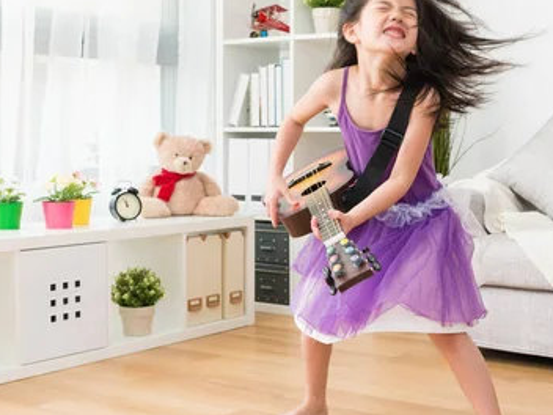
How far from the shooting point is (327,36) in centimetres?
386

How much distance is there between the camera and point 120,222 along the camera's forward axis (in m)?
3.36

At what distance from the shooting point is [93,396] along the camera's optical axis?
8.87 feet

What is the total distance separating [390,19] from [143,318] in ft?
5.29

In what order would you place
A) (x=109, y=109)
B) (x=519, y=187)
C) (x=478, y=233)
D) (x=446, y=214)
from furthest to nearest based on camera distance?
(x=109, y=109) > (x=519, y=187) > (x=478, y=233) > (x=446, y=214)

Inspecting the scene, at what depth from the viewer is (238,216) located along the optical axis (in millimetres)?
3686

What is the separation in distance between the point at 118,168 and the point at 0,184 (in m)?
0.92

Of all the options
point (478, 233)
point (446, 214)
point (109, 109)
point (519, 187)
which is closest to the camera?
point (446, 214)

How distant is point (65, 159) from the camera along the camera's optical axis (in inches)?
149

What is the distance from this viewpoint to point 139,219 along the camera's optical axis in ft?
11.5

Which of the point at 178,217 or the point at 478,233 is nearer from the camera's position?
the point at 478,233

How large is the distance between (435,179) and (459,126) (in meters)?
1.82

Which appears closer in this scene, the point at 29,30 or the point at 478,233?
the point at 478,233

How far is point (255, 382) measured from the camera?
2.84 metres

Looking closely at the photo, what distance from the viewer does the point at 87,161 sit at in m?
3.89

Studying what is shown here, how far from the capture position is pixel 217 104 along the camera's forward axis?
4.20 meters

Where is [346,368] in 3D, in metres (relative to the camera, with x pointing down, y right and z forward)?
(0.48, 0.21, 3.00)

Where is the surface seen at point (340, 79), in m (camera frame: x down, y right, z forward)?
(-0.29, 0.14, 2.25)

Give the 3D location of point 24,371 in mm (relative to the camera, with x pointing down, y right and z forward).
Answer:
(461, -707, 2905)

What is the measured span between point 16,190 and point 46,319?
418mm

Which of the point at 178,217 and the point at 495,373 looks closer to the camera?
the point at 495,373

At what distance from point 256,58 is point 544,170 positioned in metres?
1.52

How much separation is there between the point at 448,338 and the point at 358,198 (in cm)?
35
